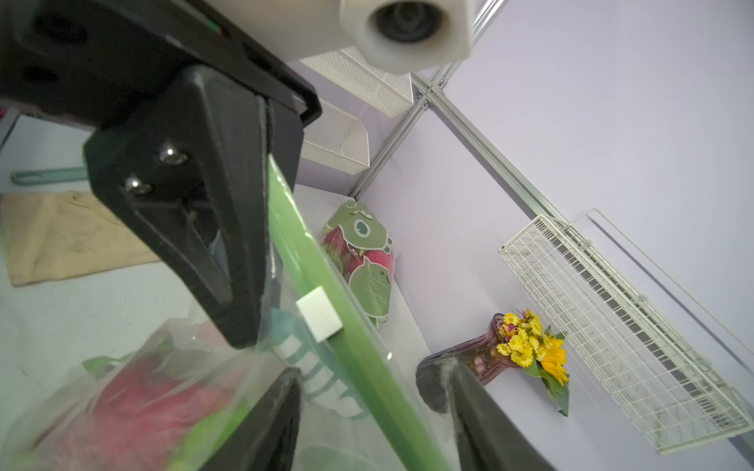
Euclidean distance, fingertips → the white slider?
roughly 3.7 cm
